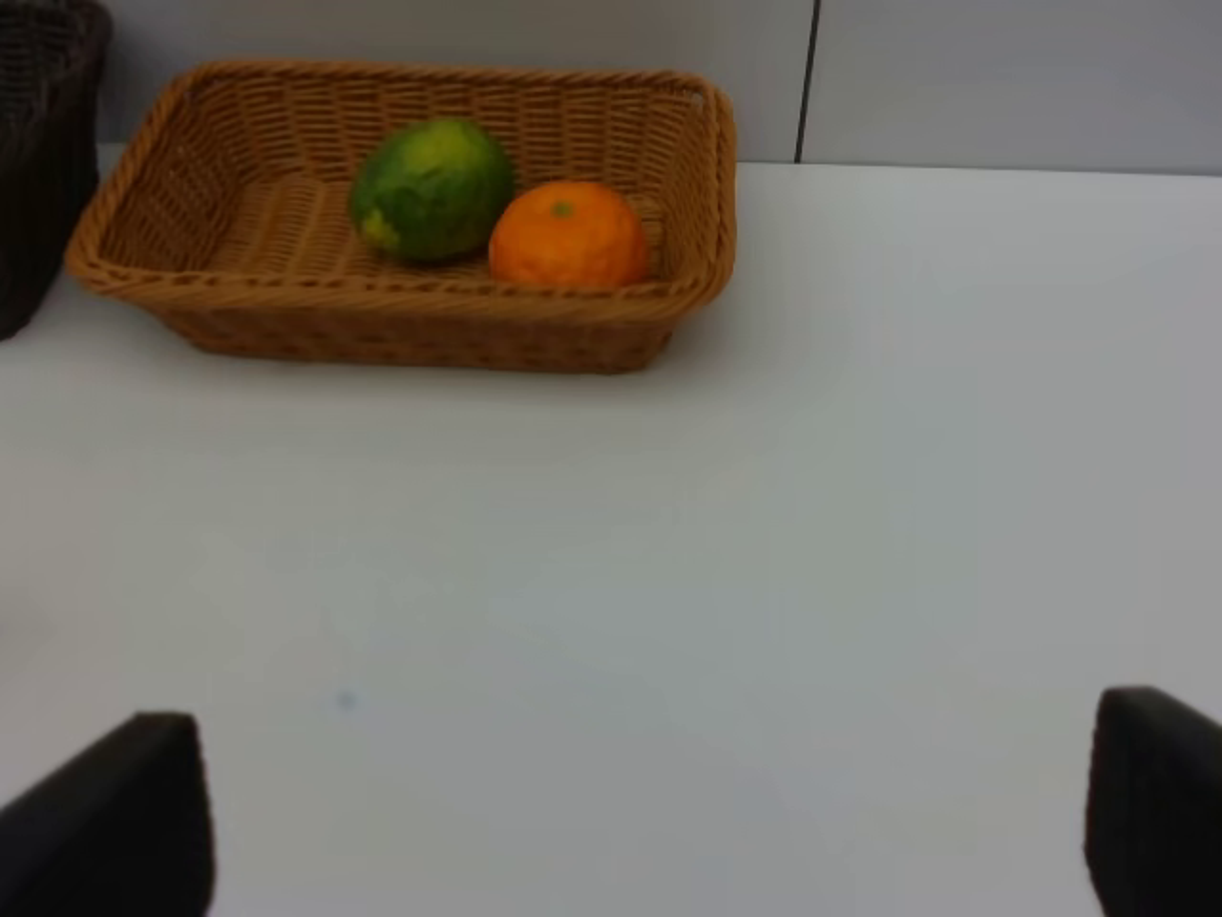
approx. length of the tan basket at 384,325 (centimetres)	29.9
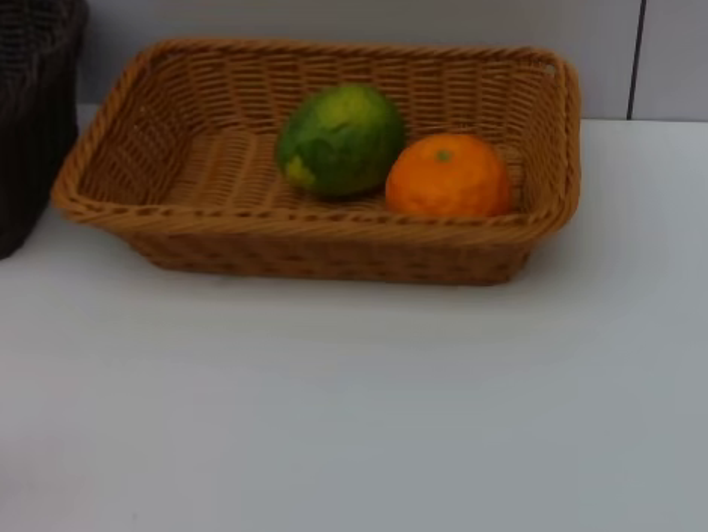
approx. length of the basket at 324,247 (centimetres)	30.0
